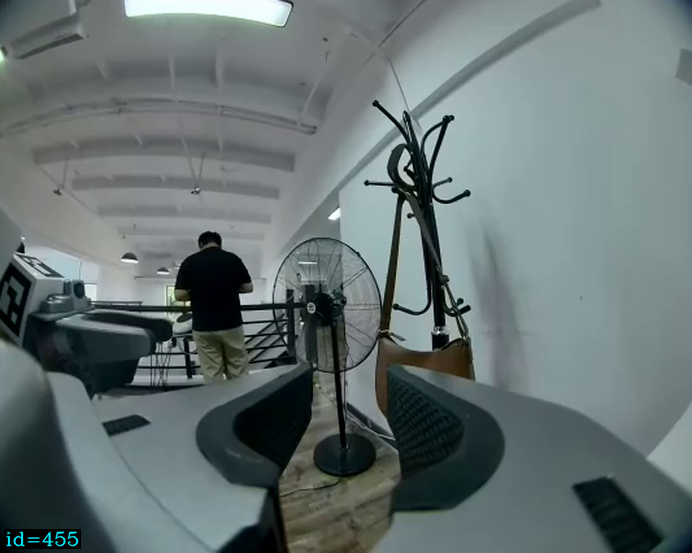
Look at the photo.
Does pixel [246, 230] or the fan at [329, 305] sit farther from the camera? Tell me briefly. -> Pixel [246, 230] is more distant.
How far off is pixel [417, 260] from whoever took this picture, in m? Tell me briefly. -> I'd say 1.04 m.
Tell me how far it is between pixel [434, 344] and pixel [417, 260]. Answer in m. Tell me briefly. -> Estimated: 0.62 m.
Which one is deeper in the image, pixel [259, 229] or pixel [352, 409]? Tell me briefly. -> pixel [259, 229]
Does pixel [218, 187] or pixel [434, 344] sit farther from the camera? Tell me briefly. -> That would be pixel [218, 187].
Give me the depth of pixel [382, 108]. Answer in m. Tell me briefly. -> Around 0.51 m.
